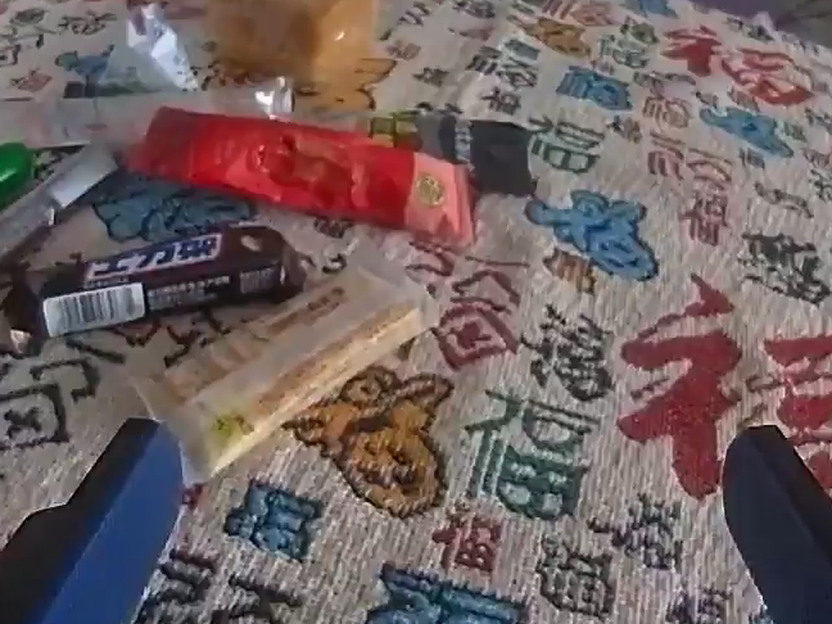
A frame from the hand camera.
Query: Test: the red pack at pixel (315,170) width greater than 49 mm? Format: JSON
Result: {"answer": false}
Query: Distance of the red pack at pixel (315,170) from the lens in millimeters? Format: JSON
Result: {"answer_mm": 301}
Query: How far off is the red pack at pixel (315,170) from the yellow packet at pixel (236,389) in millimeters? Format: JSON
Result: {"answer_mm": 108}
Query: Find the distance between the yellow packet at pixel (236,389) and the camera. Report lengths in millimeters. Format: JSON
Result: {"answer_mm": 217}
